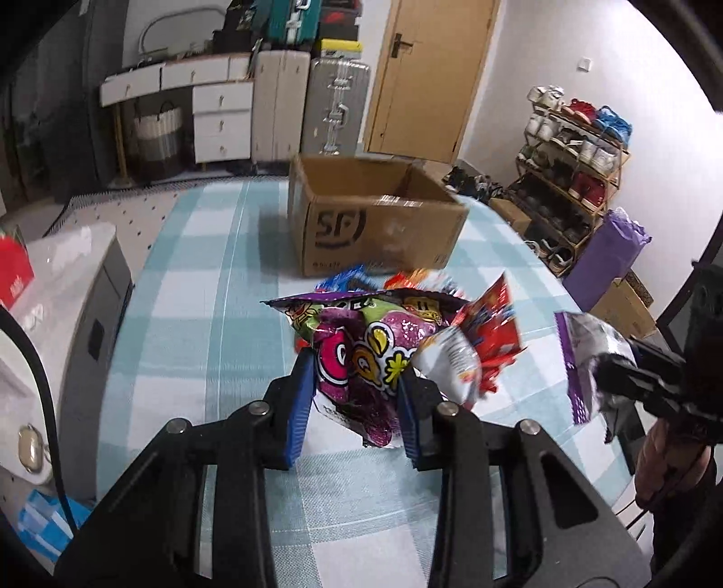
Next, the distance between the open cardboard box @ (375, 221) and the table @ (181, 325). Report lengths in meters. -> 0.275 m
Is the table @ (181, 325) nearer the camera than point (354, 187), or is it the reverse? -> the table @ (181, 325)
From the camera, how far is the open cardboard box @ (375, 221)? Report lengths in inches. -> 13.7 in
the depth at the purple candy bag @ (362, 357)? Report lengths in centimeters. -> 11.2 cm
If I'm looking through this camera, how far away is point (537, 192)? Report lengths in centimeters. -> 169.8 cm
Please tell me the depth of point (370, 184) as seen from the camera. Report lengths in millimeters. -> 496 mm
